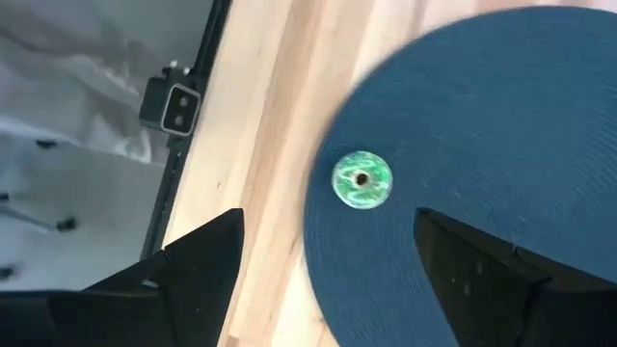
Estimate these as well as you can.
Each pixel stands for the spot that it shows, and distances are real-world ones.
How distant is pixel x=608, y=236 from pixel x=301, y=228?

Taking depth into account, pixel x=301, y=228 and pixel x=608, y=236 are 25.9 centimeters apart.

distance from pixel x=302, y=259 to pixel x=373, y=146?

The distance separating pixel x=302, y=259 and pixel x=373, y=146 is roughly 12.6 centimeters.

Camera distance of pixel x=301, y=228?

Pixel x=301, y=228 appears at a camera distance of 30.2 centimeters.

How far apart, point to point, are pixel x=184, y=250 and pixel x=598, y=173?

As the crow flies, pixel x=184, y=250 to pixel x=598, y=173 is 32.9 centimeters.

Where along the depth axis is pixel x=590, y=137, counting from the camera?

Relative to the camera, pixel x=590, y=137 sits at a depth of 26.0 centimeters.

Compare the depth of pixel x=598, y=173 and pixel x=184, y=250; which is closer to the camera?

Out of pixel x=598, y=173 and pixel x=184, y=250, closest to the camera is pixel x=184, y=250.

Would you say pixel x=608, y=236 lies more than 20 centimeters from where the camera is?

Yes

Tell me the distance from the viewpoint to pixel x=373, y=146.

The range from the camera to pixel x=373, y=146 is 29.0 centimeters.

